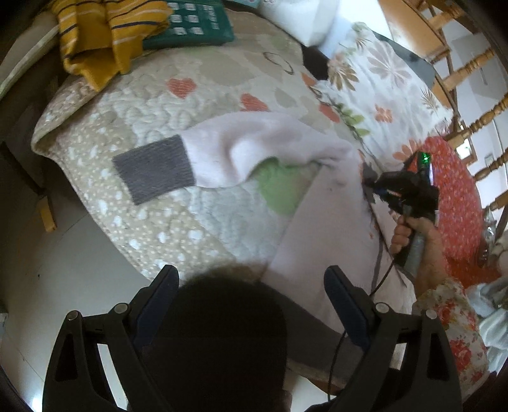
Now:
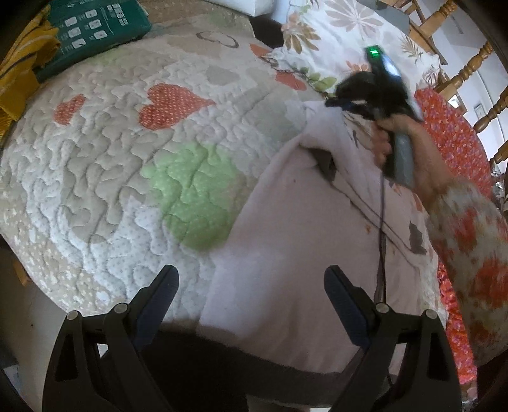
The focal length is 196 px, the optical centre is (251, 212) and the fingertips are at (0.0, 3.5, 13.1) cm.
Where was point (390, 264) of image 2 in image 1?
[384, 269]
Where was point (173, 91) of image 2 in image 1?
[257, 103]
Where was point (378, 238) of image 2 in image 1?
[378, 244]
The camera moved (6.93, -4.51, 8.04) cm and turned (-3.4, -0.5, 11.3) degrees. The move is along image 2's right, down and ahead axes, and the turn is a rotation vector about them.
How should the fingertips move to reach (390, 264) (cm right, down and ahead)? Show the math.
Same point in image 1: (384, 269)
Lens distortion: too large to triangulate
Estimated depth ~ 25.1 cm
Right of the camera ~ 22.6 cm
Down from the camera ~ 8.4 cm
From the fingertips = (right, down, depth) - fingertips = (22.6, 8.4, 25.1) - (0.0, 3.5, 13.1) = (22.6, 4.9, 12.0) cm
If I closed now, would that point be between the fingertips? no
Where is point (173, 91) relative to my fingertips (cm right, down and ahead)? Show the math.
Same point in image 1: (257, 103)
Lens distortion: too large to triangulate
Estimated depth ~ 19.0 cm
Right of the camera ~ -9.4 cm
Down from the camera ~ -14.7 cm
From the fingertips = (right, down, depth) - fingertips = (-9.4, -14.7, 19.0) - (0.0, 3.5, 13.1) = (-9.4, -18.2, 5.9) cm
If I closed now, would that point be between the fingertips? no
